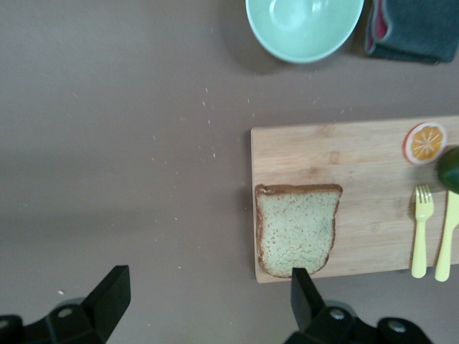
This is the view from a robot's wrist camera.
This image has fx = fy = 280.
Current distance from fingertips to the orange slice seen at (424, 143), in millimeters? Approximately 349 mm
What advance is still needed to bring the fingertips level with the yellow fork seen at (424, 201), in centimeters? Approximately 22.2 cm
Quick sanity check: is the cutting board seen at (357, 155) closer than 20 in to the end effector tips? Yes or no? Yes
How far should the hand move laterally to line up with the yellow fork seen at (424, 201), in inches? Right 11.3 in
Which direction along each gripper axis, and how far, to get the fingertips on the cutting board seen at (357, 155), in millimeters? Right 181 mm, up 59 mm, forward 212 mm
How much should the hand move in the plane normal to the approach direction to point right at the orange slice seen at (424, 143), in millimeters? Right 270 mm, up 75 mm
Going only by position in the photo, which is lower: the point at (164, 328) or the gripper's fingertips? The point at (164, 328)
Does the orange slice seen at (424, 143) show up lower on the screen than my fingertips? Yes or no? No
